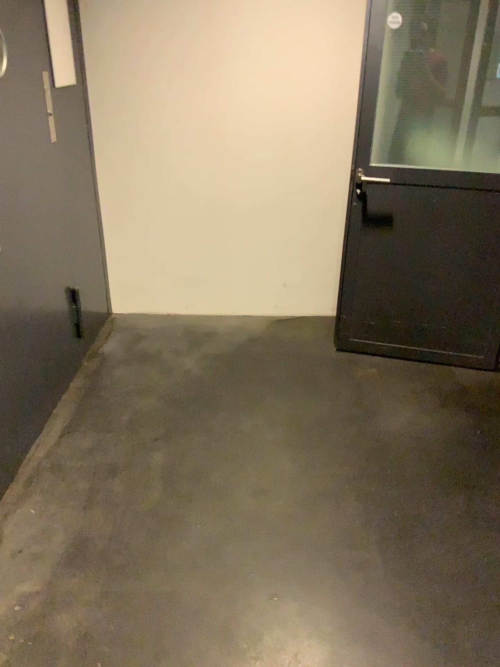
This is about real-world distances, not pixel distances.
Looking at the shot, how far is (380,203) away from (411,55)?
2.21 ft

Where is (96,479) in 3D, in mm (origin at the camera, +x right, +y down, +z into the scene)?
(-612, 614, 2223)

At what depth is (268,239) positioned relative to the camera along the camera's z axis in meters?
3.43

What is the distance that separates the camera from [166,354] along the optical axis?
3.16 metres

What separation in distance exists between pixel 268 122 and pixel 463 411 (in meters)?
1.86

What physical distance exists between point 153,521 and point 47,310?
1.08 meters

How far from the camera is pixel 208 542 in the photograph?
1.95 m

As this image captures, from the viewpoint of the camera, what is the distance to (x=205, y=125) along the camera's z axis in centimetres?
313

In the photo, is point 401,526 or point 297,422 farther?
point 297,422

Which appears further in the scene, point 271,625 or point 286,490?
point 286,490

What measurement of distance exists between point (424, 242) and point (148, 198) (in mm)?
1612

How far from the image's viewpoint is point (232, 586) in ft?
5.87

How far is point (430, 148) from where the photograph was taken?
263cm

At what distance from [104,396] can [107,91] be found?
5.48ft

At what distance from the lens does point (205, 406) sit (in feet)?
8.86

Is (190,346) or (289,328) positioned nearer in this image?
(190,346)

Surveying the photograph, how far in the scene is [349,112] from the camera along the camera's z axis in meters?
3.09

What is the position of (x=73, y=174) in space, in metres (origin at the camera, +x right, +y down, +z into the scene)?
(-0.91, -0.78, 2.86)

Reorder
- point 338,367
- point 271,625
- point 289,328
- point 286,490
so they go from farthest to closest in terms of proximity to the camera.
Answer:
point 289,328, point 338,367, point 286,490, point 271,625

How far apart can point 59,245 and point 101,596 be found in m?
1.61

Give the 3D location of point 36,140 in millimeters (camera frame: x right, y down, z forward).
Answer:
(-905, -790, 2363)

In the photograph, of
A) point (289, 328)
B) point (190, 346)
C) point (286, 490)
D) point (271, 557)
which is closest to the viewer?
point (271, 557)

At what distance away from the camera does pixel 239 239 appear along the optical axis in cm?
343
